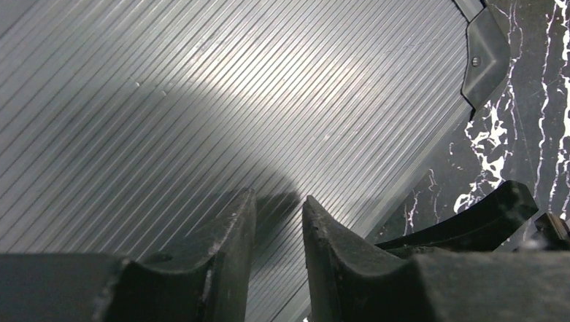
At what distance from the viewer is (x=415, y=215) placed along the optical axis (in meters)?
0.300

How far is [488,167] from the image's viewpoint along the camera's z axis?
1.036ft

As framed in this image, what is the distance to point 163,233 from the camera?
14.1cm

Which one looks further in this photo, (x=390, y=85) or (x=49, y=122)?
(x=390, y=85)

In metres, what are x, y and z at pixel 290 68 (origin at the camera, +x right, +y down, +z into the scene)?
(0.002, -0.043, 0.146)

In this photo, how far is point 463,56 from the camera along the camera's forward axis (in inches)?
6.78

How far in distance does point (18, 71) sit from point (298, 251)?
14.2 centimetres

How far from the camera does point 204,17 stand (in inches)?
5.21

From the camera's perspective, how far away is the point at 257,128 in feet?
0.480

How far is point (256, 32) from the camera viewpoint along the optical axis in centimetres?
14.0

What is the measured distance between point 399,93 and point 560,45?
27.7 centimetres

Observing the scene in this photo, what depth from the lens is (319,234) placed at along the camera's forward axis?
3.96 inches

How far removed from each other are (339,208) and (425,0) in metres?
0.116

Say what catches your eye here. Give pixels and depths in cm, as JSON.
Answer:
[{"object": "lid", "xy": [196, 78], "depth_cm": 13.6}]

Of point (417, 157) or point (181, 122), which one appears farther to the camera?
point (417, 157)

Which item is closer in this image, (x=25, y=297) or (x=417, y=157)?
(x=25, y=297)

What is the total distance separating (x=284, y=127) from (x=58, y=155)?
9.5 centimetres

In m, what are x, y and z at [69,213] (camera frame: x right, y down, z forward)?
(-0.090, 0.022, 0.129)
